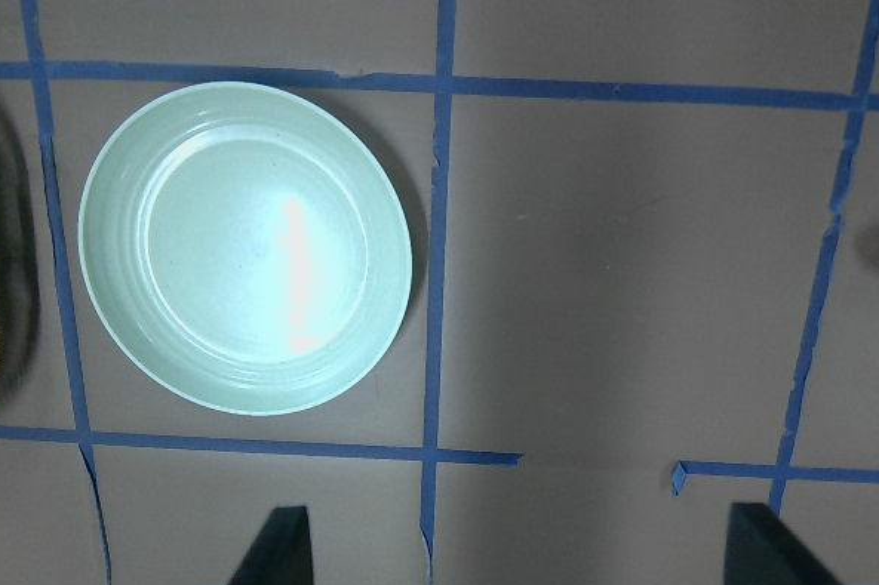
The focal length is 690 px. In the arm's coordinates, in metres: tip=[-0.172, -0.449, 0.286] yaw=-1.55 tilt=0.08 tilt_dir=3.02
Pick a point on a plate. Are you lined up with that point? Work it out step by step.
Plate: at (245, 251)
Going straight down, the gripper lands at: (499, 286)
Error right in the picture ≈ -0.155 m
Error up in the picture ≈ 0.026 m
Picture right, in the arm's axes = (cos(yaw), sin(yaw)) = (cos(-1.55), sin(-1.55)) = (0.021, -1.000)
Picture up, in the arm's axes = (-sin(yaw), cos(yaw)) = (1.000, 0.021)
Move = error right × picture right + error up × picture up = -0.155 × (0.021, -1.000) + 0.026 × (1.000, 0.021) = (0.023, 0.156) m
Goal = tip + move = (-0.172, -0.449) + (0.023, 0.156) = (-0.149, -0.293) m
Distance to move = √(0.023² + 0.156²) = 0.158 m
Lined up (within 0.02 m)? 0.158 ≥ 0.02, so no
